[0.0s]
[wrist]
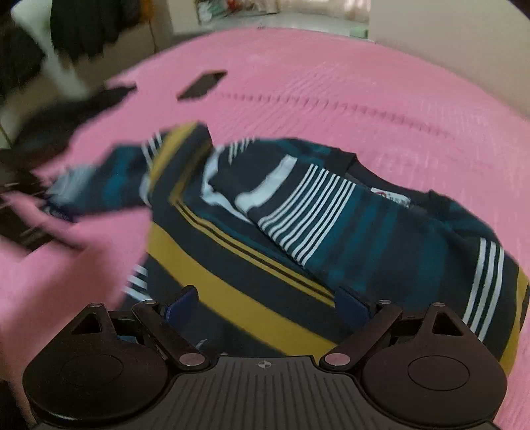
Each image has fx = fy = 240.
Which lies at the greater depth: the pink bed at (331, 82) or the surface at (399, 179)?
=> the pink bed at (331, 82)
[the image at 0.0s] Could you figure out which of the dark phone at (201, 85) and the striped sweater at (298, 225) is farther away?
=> the dark phone
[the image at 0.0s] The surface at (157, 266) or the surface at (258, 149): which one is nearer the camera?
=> the surface at (157, 266)
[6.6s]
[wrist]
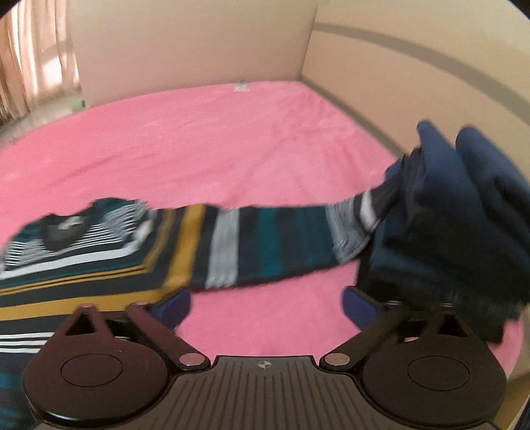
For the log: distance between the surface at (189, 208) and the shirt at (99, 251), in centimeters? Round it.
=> roughly 18 cm
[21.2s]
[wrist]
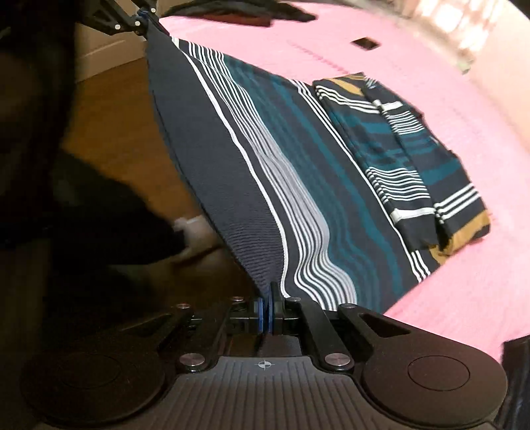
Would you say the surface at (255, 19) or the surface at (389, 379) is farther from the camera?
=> the surface at (255, 19)
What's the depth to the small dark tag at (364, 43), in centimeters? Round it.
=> roughly 70 cm
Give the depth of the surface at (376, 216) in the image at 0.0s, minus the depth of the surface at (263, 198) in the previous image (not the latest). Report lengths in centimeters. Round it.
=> -23 cm
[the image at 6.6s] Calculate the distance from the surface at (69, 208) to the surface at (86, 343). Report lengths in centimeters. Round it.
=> roughly 53 cm
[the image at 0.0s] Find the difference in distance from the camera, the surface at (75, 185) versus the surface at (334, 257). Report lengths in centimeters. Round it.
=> roughly 13 cm
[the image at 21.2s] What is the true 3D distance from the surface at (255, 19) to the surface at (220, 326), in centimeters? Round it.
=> roughly 98 cm
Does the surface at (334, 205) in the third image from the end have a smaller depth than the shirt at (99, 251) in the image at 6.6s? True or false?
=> true
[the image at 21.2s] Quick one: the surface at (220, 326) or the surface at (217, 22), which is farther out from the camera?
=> the surface at (217, 22)
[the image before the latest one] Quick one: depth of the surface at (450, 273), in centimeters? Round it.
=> roughly 25 cm
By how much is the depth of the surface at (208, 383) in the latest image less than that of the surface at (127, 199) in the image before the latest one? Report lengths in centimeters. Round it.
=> 38 cm
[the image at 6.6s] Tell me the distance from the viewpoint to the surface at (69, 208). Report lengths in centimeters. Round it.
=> roughly 41 cm
